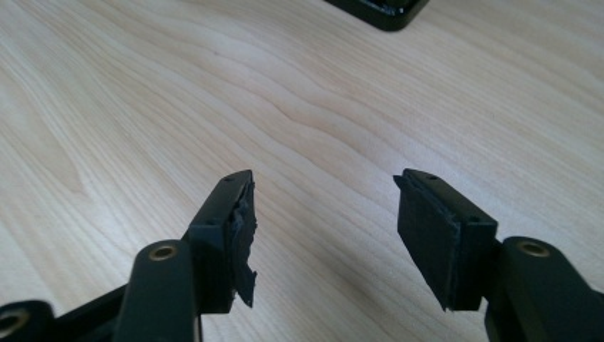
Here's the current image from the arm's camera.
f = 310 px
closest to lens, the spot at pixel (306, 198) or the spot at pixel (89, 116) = The spot at pixel (306, 198)
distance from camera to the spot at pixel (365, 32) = 19.1 centimetres
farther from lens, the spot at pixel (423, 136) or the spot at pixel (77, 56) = The spot at pixel (77, 56)
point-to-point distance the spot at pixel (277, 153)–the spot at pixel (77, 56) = 15.7 centimetres
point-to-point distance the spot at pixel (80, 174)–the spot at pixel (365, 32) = 18.8 centimetres
